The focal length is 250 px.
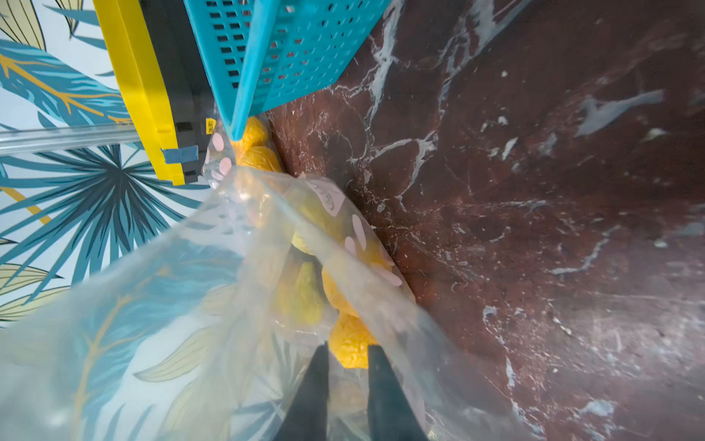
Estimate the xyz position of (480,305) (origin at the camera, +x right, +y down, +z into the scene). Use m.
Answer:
(0.096, 0.059, 0.177)

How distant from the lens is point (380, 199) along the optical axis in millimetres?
236

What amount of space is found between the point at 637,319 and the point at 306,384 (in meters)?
0.150

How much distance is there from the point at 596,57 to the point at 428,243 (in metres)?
0.134

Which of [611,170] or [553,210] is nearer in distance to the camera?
[611,170]

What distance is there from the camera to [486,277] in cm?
16.8

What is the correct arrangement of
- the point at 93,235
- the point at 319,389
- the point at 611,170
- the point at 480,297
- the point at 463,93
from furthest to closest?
the point at 93,235
the point at 480,297
the point at 463,93
the point at 611,170
the point at 319,389

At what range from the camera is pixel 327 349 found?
10.15 inches

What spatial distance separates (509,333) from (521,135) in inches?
4.65

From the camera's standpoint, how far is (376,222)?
0.250 meters

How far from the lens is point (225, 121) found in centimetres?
21.2

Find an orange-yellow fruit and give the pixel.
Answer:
(351,336)

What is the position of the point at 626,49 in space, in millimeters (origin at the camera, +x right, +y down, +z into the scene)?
(109, -61, 96)

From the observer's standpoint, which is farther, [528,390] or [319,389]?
[528,390]

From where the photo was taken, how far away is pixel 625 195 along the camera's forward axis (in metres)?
0.106

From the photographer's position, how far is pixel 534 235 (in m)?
0.138

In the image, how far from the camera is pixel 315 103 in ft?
0.933

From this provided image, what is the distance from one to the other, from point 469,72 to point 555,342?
6.07 inches

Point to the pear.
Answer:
(302, 293)
